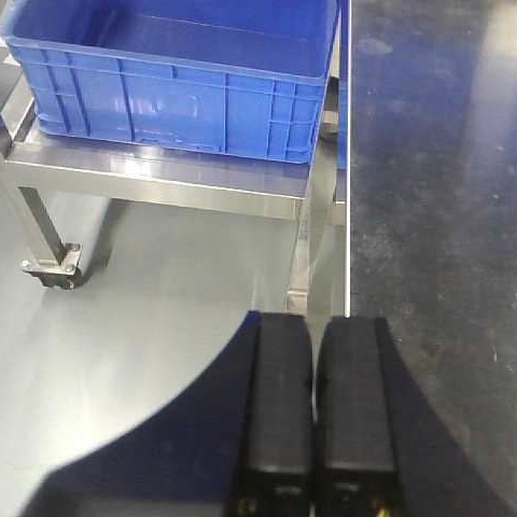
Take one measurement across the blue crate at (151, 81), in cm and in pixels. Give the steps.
Real span ≈ 39.7 cm
Edges: (28, 81), (325, 81)
Apparent span = 325 − 28 = 297 px
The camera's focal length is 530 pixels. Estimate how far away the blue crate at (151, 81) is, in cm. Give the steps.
Depth = focal length × real span ÷ apparent span = 530 × 39.7 ÷ 297 = 70.8 cm
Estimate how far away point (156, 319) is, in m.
1.114
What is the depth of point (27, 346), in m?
1.050
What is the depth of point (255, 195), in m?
0.795
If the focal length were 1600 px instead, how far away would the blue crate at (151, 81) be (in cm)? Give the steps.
Depth = focal length × real span ÷ apparent span = 1600 × 39.7 ÷ 297 = 213.9 cm
